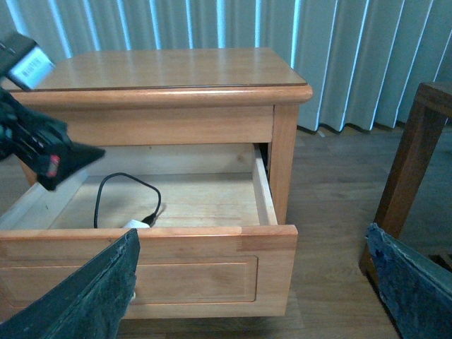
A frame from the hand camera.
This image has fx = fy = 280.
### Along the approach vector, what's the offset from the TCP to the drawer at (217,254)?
5.3 inches from the fingertips.

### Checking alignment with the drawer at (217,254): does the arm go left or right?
Left.

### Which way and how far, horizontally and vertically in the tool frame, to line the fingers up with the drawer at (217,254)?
Go 0.7 inches left and 5.9 inches down.

